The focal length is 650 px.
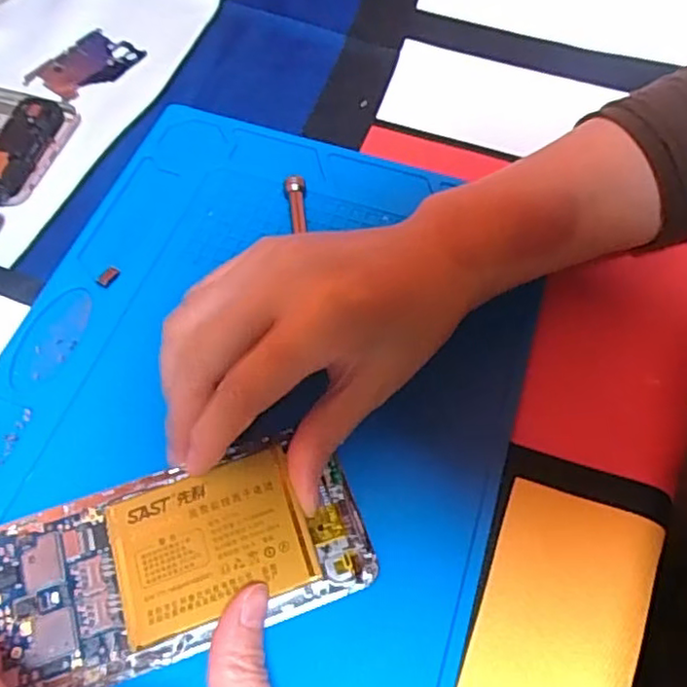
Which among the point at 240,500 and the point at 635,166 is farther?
the point at 635,166

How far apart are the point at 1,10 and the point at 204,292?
301 millimetres

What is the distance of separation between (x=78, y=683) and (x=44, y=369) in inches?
5.26

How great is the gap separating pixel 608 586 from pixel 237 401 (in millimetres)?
164

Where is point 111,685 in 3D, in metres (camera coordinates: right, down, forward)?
(-0.082, 0.122, 0.231)

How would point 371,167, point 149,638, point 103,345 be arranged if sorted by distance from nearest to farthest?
1. point 149,638
2. point 103,345
3. point 371,167

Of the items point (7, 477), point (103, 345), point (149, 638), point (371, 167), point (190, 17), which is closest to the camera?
point (149, 638)

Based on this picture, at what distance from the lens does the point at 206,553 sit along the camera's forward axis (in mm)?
246

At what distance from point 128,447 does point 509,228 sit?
0.619 feet

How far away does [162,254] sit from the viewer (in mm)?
327

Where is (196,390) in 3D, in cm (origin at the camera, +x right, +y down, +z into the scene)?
(-5.6, 1.8, 24.8)

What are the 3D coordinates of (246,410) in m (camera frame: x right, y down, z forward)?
(-0.035, 0.024, 0.238)

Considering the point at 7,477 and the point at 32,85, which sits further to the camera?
the point at 32,85

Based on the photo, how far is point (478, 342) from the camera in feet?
0.951

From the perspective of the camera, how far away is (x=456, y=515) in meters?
0.269

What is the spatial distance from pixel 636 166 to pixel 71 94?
0.317m

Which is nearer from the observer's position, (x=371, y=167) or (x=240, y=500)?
(x=240, y=500)

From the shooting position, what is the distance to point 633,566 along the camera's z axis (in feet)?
0.856

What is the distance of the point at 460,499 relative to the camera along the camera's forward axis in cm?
27.1

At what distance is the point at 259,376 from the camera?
0.234m

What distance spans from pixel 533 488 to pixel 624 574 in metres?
0.047

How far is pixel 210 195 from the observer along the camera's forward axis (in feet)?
1.141

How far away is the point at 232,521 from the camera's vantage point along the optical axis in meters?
0.250
